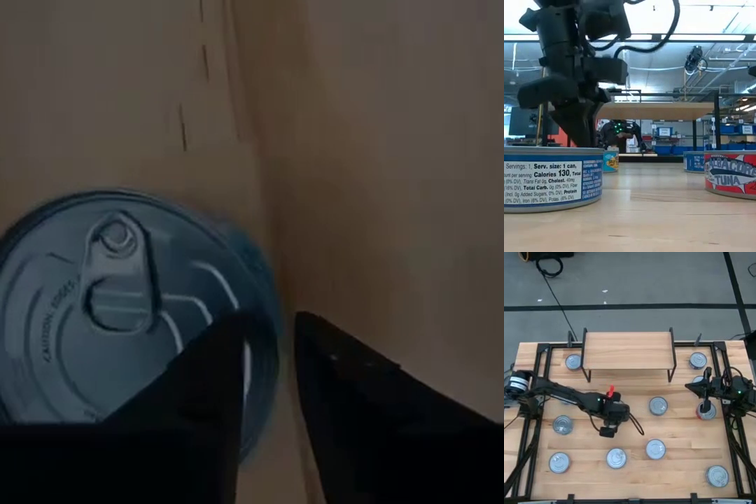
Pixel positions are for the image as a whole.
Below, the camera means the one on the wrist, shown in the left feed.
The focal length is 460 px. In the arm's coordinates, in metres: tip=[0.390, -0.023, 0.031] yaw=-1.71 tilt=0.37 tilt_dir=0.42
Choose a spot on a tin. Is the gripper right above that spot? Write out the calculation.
Tin: at (117, 316)
Where the gripper would land: (275, 332)
Gap right in the picture ≈ -0.039 m
Gap up in the picture ≈ 0.004 m
Picture right, in the arm's axes = (cos(yaw), sin(yaw)) = (cos(-1.71), sin(-1.71)) = (-0.139, -0.990)
Picture up, in the arm's axes = (-sin(yaw), cos(yaw)) = (0.990, -0.139)
Move = gap right × picture right + gap up × picture up = -0.039 × (-0.139, -0.990) + 0.004 × (0.990, -0.139) = (0.009, 0.038) m
New position = tip + move = (0.390, -0.023) + (0.009, 0.038) = (0.399, 0.015) m
Length of the move = √(0.009² + 0.038²) = 0.039 m
Lined up (within 0.02 m)? 0.039 ≥ 0.02, so no
